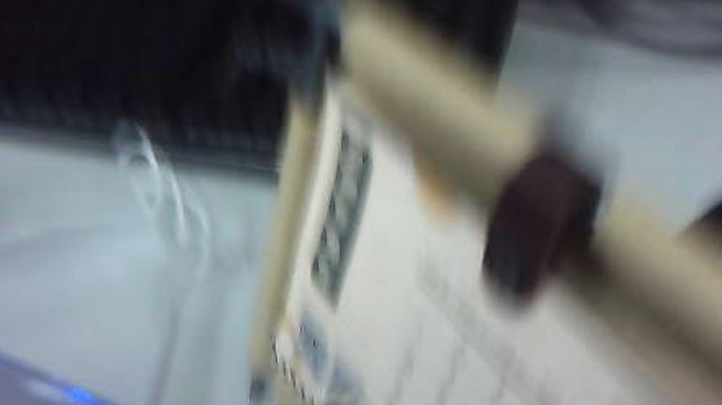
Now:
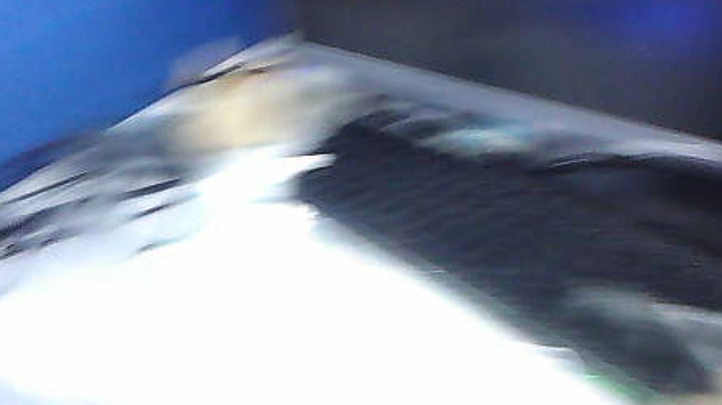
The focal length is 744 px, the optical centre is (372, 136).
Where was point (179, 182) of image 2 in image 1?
out of view
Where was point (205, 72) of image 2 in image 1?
out of view
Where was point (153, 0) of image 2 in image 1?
out of view
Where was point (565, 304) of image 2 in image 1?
[216, 75]
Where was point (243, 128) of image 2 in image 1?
out of view
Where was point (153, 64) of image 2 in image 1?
out of view
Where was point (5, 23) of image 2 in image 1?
out of view
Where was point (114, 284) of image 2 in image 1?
out of view
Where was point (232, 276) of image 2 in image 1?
out of view
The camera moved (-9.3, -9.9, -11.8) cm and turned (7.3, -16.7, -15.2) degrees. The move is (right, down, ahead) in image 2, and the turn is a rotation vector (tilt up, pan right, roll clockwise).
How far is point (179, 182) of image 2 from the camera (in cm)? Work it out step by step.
In image 1: out of view, so can't triangulate
Depth ≈ 71.5 cm
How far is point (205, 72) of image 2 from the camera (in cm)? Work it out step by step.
In image 1: out of view, so can't triangulate
Depth ≈ 88.6 cm
